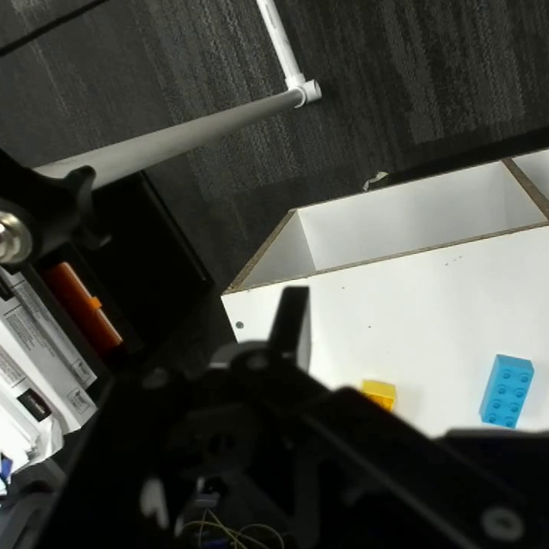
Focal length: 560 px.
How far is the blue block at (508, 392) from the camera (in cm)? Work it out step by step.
Physical size ≈ 3.7 cm
Edges: (485, 386), (526, 398)
Size in the image = √((526 − 485)² + (398 − 386)²) = 43 px
Depth = focal length × physical size ÷ size in the image = 560 × 3.7 ÷ 43 = 48.2 cm
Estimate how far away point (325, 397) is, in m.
0.095
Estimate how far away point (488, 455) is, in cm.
8.7
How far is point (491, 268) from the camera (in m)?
0.482
